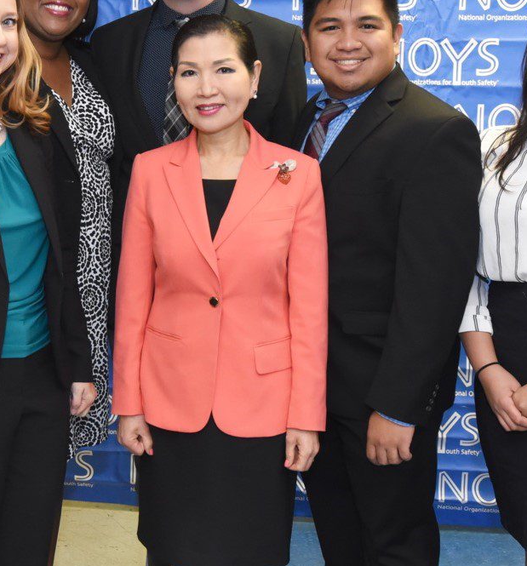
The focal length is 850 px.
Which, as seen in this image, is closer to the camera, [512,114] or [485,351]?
[485,351]

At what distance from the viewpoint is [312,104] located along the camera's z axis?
7.67 ft

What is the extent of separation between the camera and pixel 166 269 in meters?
2.04

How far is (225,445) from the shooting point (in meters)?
2.07

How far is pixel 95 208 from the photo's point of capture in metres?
2.37

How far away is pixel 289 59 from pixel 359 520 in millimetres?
1379

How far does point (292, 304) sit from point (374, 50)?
66 cm

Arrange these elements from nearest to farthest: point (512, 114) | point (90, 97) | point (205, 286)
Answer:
point (205, 286)
point (90, 97)
point (512, 114)

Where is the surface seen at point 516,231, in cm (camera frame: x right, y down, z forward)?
(57, -12, 193)

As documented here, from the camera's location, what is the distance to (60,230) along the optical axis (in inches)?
84.0

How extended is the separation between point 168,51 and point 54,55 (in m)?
0.36

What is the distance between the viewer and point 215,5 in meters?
2.57

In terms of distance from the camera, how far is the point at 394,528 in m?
2.20

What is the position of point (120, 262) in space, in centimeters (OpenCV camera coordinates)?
(-36, -5, 214)

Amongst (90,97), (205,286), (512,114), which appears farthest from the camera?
(512,114)

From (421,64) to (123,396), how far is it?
2.04m

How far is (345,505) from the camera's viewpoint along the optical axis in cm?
237

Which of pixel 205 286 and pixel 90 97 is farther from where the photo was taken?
pixel 90 97

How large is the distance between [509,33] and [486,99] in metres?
0.27

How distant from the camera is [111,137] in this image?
8.15 ft

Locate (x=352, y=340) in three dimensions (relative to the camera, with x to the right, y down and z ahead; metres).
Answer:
(0.22, 0.14, 2.13)

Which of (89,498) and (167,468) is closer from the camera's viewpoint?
(167,468)

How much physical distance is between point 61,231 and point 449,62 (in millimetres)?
1966
